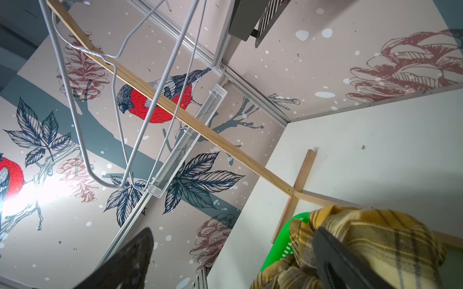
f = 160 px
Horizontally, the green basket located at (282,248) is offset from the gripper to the right.
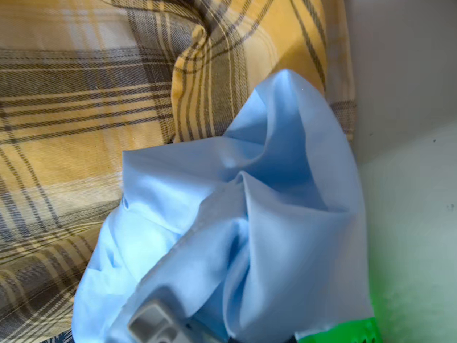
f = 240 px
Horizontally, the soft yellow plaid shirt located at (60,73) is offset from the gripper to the left.
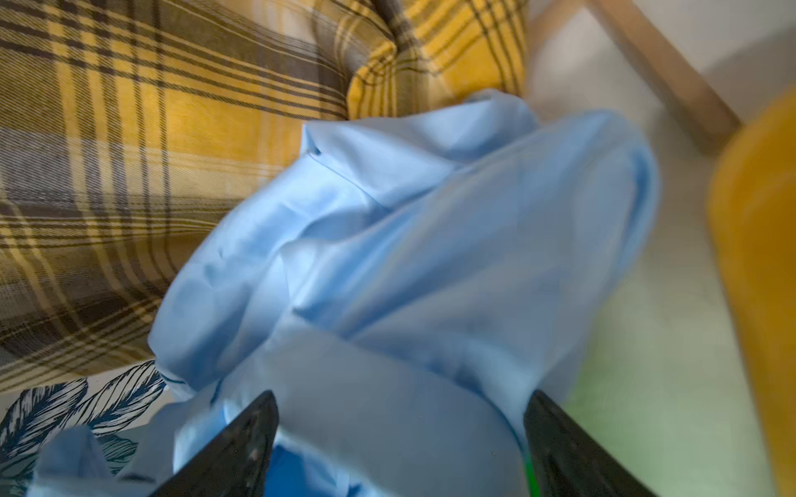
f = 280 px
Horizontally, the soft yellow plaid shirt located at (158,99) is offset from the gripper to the left.
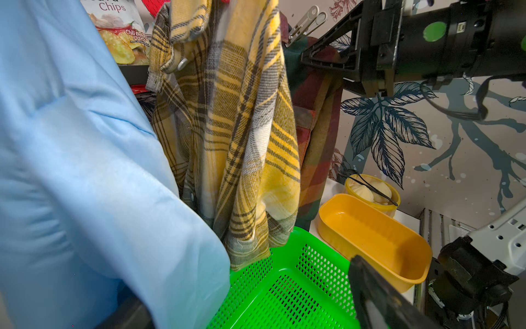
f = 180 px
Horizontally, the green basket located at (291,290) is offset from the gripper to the right.
